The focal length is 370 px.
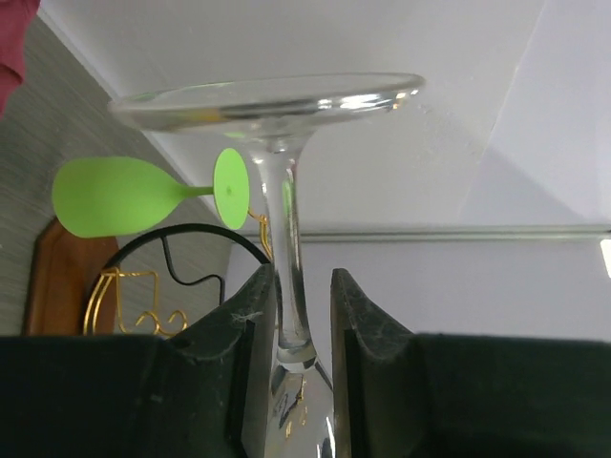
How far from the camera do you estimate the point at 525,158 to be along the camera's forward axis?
2.196 ft

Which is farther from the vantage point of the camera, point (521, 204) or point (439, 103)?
point (521, 204)

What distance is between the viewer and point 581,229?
0.870 m

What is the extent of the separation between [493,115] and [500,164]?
0.454 feet

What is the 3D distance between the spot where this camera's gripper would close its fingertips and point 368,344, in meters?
0.078

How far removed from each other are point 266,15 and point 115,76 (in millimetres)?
255

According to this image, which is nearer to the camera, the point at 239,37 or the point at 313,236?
the point at 239,37

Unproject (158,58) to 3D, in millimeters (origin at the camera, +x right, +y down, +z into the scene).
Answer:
(-207, -240, 518)

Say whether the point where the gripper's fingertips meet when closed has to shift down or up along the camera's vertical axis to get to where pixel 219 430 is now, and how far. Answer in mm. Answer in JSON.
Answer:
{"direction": "down", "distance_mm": 17}

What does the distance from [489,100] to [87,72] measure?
0.576m

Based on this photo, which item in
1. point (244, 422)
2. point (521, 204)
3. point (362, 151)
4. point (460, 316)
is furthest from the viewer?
point (460, 316)

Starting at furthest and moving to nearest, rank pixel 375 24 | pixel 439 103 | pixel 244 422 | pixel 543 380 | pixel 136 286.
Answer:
pixel 136 286 > pixel 439 103 > pixel 375 24 > pixel 244 422 > pixel 543 380

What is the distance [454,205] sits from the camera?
834mm

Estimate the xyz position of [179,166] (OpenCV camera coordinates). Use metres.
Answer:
(-0.251, -0.128, 0.745)

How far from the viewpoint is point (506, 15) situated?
0.437 meters

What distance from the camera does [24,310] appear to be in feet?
1.343

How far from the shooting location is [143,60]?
1.710ft

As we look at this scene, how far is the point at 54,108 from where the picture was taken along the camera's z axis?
454 mm

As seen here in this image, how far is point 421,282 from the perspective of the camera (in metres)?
0.921

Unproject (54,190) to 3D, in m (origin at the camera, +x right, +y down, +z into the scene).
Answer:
(-0.236, -0.038, 0.349)

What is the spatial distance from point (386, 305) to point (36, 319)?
0.716 m

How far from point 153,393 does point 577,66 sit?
634 mm

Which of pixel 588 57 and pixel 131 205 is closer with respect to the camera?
pixel 131 205

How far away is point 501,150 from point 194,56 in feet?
1.726

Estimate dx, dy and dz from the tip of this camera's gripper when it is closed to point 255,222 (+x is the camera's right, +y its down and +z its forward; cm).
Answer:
(-13.3, -3.8, 85.2)

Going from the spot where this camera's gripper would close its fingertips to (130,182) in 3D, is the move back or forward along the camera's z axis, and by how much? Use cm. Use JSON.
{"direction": "forward", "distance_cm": 19.5}

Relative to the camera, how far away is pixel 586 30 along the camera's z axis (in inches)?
17.59
